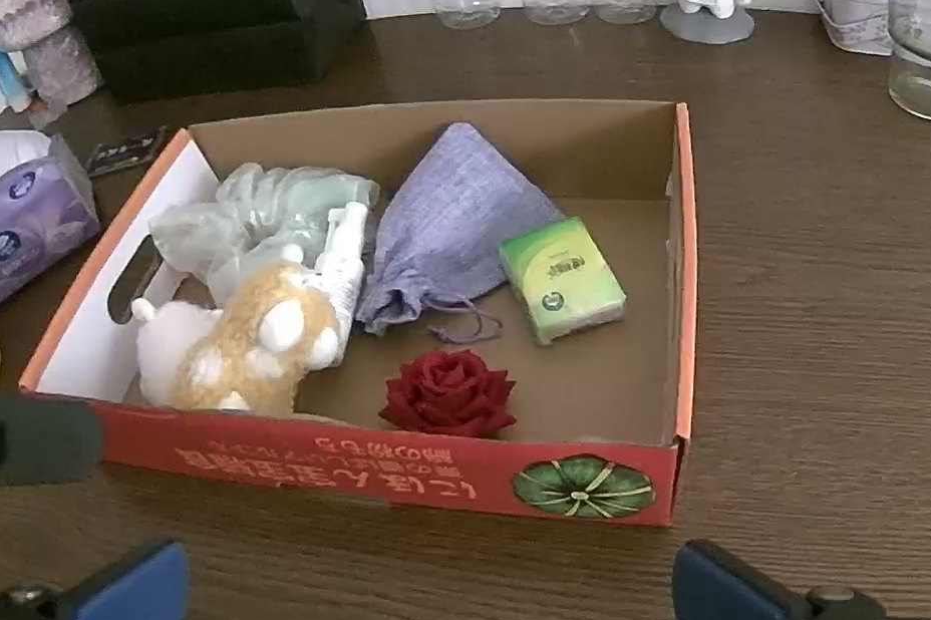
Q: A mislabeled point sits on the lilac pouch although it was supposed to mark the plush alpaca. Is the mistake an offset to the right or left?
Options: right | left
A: right
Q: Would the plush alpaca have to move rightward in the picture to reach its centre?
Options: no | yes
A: yes
